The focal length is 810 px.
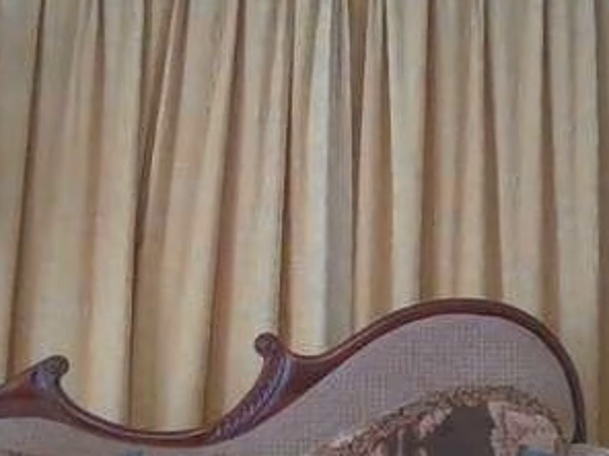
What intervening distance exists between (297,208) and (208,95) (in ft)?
1.580

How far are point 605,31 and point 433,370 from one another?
56.77 inches

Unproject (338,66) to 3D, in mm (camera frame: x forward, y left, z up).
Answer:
(2708, -112, 532)

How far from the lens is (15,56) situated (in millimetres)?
2729

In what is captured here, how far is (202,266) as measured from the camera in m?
2.619

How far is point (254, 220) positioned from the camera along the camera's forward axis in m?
2.642

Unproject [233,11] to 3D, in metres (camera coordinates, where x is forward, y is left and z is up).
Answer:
(2.748, 0.238, 0.725)

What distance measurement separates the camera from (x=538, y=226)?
2657 millimetres

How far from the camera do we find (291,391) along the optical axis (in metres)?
2.059

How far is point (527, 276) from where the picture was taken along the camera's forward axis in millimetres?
2635

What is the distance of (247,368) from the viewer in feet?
8.377

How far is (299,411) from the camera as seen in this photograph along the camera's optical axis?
6.626 feet

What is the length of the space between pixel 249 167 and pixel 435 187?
2.019 ft

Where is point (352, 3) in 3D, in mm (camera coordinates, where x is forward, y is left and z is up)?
(2773, -163, 758)

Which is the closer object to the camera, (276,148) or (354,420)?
(354,420)

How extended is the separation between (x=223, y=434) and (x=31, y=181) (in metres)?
1.180

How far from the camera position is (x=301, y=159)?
2.673m

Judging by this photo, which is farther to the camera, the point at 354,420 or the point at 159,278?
the point at 159,278

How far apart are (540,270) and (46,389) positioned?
1.577 meters

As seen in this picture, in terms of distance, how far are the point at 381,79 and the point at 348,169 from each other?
1.072 ft
